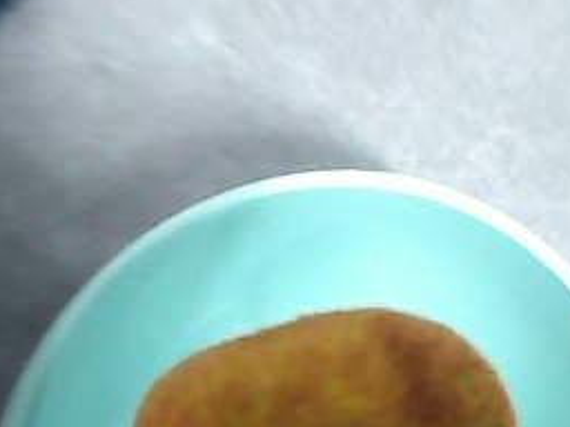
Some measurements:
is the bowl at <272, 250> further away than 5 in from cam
Yes.
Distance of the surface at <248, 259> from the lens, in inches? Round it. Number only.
8
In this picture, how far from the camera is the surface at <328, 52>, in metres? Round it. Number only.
0.25
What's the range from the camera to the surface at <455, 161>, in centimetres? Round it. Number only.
25
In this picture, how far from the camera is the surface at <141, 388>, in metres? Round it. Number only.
0.21
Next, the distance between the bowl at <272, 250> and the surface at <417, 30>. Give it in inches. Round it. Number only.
3
